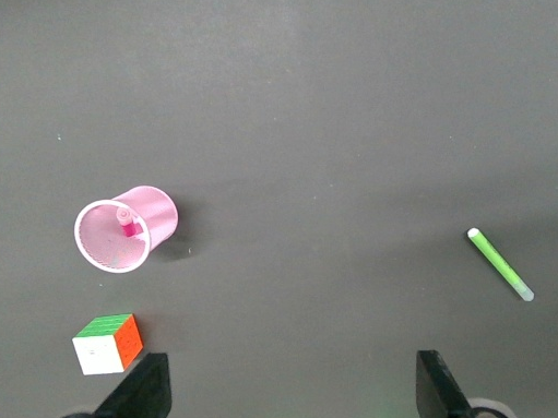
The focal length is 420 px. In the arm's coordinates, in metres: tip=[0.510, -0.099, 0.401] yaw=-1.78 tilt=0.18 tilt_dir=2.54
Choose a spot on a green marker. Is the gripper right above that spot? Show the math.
Green marker: pixel (476, 236)
Where the gripper would land: (334, 187)
Offset right in the image ≈ 0.185 m
Offset up in the image ≈ -0.063 m
Image right, in the arm's axes = (cos(yaw), sin(yaw)) = (cos(-1.78), sin(-1.78)) = (-0.208, -0.978)
Image up, in the arm's axes = (-sin(yaw), cos(yaw)) = (0.978, -0.208)
Move = offset right * image right + offset up * image up = 0.185 * (-0.208, -0.978) + (-0.063) * (0.978, -0.208) = (-0.100, -0.168) m
Goal = tip + move = (0.510, -0.099) + (-0.100, -0.168) = (0.410, -0.267) m
Distance to move = sqrt((-0.100)^2 + (-0.168)^2) = 0.196 m
Lined up (within 0.02 m)? 0.196 >= 0.02, so no
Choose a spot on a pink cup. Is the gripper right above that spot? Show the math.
Pink cup: pixel (117, 249)
Where the gripper would land: (334, 187)
Offset right in the image ≈ -0.273 m
Offset up in the image ≈ -0.066 m
Image right, in the arm's axes = (cos(yaw), sin(yaw)) = (cos(-1.78), sin(-1.78)) = (-0.208, -0.978)
Image up, in the arm's axes = (-sin(yaw), cos(yaw)) = (0.978, -0.208)
Move = offset right * image right + offset up * image up = -0.273 * (-0.208, -0.978) + (-0.066) * (0.978, -0.208) = (-0.008, 0.281) m
Goal = tip + move = (0.510, -0.099) + (-0.008, 0.281) = (0.502, 0.182) m
Distance to move = sqrt((-0.008)^2 + 0.281^2) = 0.281 m
Lined up (within 0.02 m)? 0.281 >= 0.02, so no
